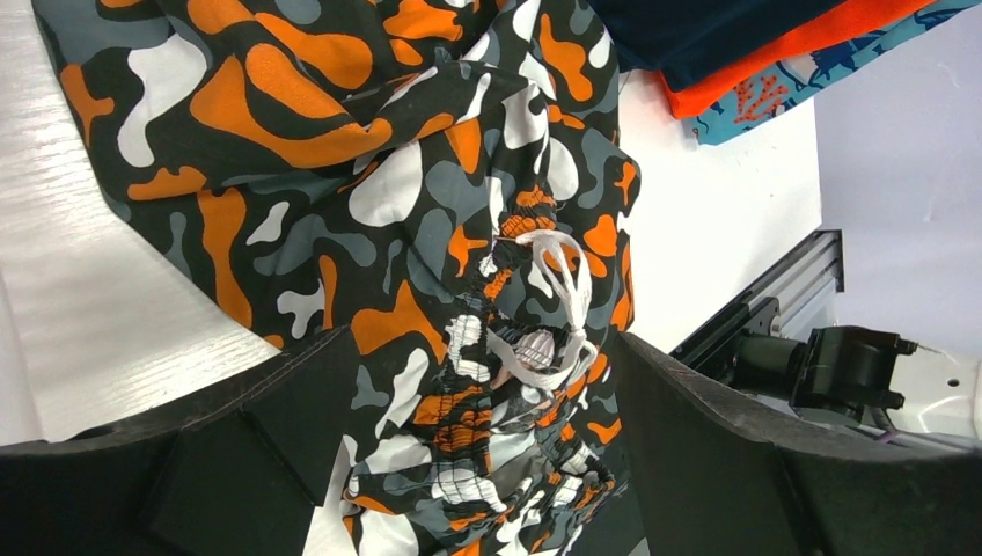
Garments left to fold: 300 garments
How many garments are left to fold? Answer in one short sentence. There are 300 garments left to fold.
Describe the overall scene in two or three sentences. A patterned garment in black, orange, grey and white lies crumpled on a white surface, with its gathered, drawstring part between two dark gripper jaws. More fabric in navy, bright orange and patterned blue sits at the top right. Dark mechanical hardware is visible at the right side.
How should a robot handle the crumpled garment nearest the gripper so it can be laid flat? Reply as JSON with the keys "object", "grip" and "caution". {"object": "crumpled patterned garment", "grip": "pinch the gathered fabric gently and lift slowly", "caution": "keep the loose cord from snagging on the jaws"}
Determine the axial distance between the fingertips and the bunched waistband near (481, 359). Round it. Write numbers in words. Five centimetres
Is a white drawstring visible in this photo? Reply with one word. Yes
